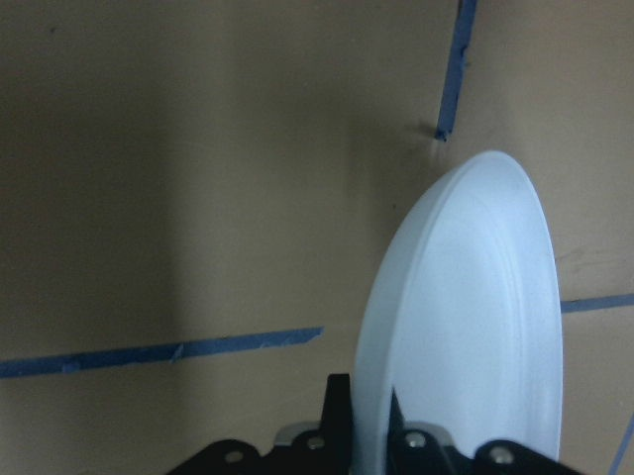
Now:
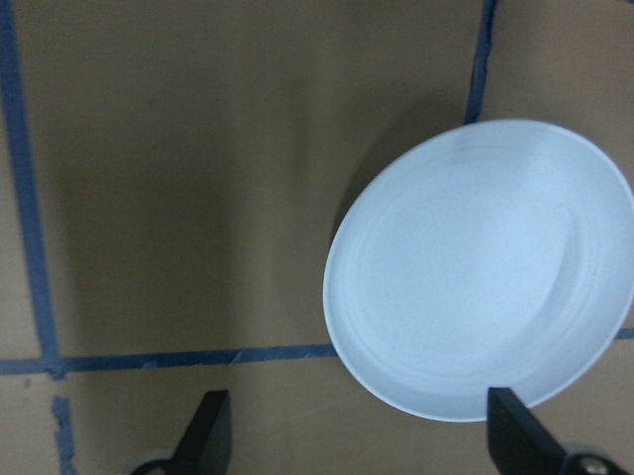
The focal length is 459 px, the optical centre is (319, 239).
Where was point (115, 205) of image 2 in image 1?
[3, 175]
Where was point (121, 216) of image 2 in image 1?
[12, 188]
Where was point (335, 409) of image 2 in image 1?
[297, 401]
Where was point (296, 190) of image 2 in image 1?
[239, 151]
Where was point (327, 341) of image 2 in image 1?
[286, 328]
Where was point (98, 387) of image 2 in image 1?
[9, 396]
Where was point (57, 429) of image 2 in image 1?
out of view
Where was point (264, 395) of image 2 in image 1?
[215, 392]
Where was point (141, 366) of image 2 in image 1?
[60, 369]
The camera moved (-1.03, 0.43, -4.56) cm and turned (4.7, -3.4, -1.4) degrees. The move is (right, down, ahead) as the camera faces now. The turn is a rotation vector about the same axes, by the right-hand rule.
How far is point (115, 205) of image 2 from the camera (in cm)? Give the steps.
Match in image 1: (3, 175)
Lens distortion: small
Without the rotation = (3, 175) rotated by (-4.7, 3.4, 1.4) degrees = (45, 208)
Shift in x = 45 - 115 = -70 px
Pixels from centre = 45 - 319 = -274 px
Depth = (focal length · move right - pixels from centre · move ahead) / shift = (459 · (-1.03) - (-274) · (-4.56)) / (-70) = (-472.77 - 1249.44) / (-70) = -1722.21 / (-70) = 24.6 cm
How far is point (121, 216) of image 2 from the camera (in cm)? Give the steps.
Match in image 1: (12, 188)
Lens distortion: small
Without the rotation = (12, 188) rotated by (-4.7, 3.4, 1.4) degrees = (53, 220)
Shift in x = 53 - 121 = -68 px
Pixels from centre = 53 - 319 = -266 px
Depth = (focal length · move right - pixels from centre · move ahead) / shift = (459 · (-1.03) - (-266) · (-4.56)) / (-68) = (-472.77 - 1212.96) / (-68) = -1685.73 / (-68) = 24.8 cm
